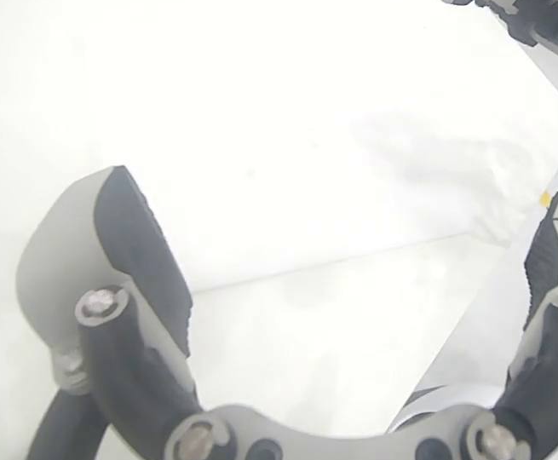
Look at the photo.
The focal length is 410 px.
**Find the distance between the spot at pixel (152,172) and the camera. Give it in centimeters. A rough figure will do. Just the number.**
28

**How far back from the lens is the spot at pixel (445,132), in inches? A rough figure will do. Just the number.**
16

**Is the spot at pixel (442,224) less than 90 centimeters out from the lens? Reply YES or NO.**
YES

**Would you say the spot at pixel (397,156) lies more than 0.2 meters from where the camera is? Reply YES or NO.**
YES

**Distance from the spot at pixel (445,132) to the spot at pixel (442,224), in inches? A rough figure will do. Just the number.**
5

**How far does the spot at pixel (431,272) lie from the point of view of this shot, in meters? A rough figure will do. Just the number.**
0.33

